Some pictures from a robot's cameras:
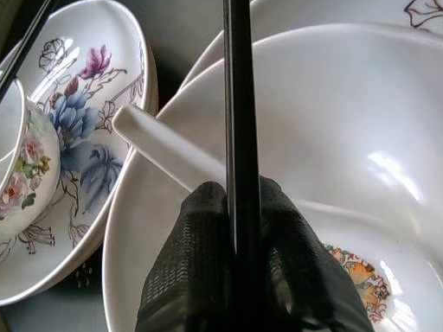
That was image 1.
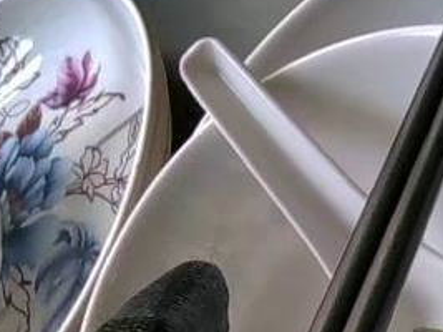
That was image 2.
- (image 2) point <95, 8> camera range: 300 mm
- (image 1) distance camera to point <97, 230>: 181 mm
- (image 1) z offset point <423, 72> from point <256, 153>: 39 mm
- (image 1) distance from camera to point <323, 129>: 147 mm
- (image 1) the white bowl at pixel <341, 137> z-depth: 145 mm
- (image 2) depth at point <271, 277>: 178 mm
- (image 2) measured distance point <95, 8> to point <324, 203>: 179 mm
